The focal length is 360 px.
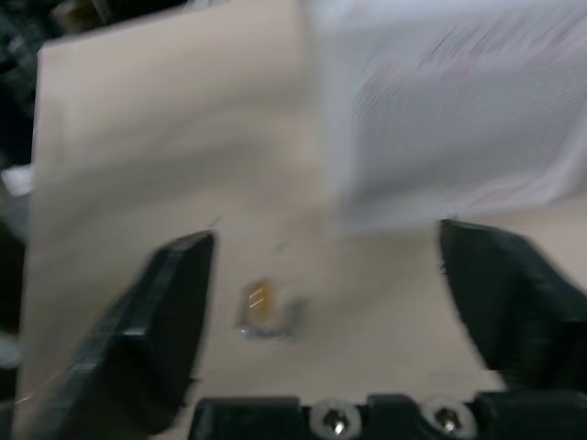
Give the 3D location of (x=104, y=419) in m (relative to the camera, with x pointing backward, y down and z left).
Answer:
(-0.060, 0.034, 0.031)

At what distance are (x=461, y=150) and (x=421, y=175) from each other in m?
0.03

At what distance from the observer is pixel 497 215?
23.6 centimetres

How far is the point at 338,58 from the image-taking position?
156 millimetres

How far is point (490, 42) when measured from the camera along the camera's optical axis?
0.16 m

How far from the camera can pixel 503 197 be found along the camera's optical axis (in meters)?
0.23

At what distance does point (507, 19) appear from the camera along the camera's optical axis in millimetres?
153

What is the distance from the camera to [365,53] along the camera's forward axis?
15.5 cm

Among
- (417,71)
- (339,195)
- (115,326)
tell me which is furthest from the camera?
(339,195)

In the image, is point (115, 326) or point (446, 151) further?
point (446, 151)

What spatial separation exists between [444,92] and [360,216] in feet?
0.28

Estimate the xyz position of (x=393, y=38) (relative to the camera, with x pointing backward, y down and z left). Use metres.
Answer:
(-0.155, -0.078, -0.045)

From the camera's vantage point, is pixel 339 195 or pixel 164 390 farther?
pixel 339 195

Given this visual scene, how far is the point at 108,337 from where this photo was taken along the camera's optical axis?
61mm

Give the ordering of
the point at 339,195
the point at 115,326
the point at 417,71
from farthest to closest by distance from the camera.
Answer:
the point at 339,195, the point at 417,71, the point at 115,326

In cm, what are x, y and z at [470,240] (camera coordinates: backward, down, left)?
(-8.6, 0.5, -4.3)

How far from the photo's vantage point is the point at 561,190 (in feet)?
0.75

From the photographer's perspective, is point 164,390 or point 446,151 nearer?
point 164,390

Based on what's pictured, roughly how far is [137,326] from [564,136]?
233 mm

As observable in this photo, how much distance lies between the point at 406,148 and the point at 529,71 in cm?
6.4

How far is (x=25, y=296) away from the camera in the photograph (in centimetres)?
25.7

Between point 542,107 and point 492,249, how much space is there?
15.0 cm
